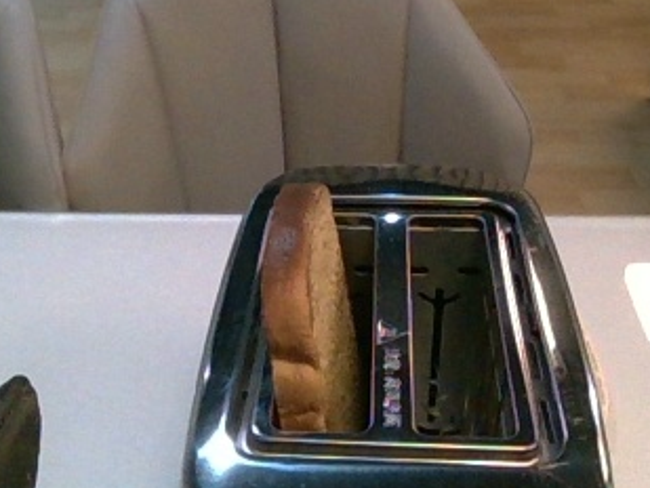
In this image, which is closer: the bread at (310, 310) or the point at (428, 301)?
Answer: The bread at (310, 310).
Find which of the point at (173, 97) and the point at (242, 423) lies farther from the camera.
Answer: The point at (173, 97).
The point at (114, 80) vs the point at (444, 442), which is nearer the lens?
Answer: The point at (444, 442).
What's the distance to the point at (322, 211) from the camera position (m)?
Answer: 0.367 m.
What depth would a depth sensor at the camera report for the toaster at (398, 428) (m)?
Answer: 0.304 m.
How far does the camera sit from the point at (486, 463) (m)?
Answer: 0.290 m.
